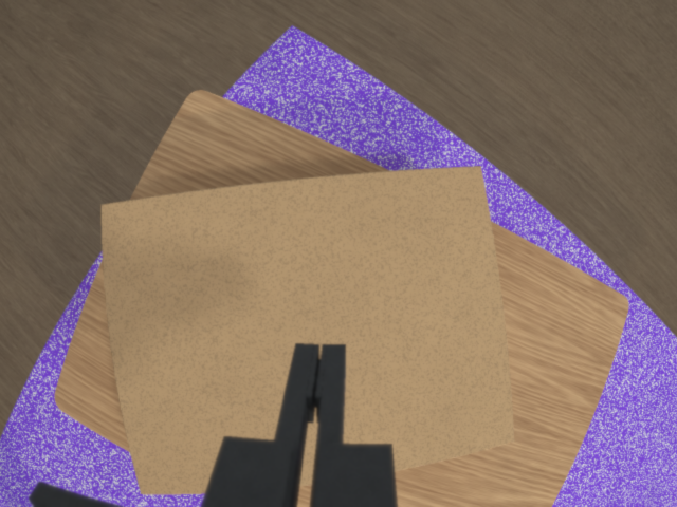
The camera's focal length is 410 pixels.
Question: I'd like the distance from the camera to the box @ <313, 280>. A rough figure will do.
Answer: roughly 216 mm

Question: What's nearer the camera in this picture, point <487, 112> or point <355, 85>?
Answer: point <355, 85>

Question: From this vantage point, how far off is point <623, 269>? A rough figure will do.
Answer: roughly 1298 mm

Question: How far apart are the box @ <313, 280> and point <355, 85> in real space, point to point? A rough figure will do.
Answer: roughly 175 mm

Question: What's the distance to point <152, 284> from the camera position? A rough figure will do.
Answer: roughly 208 mm

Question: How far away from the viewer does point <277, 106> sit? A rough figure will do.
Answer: roughly 300 mm

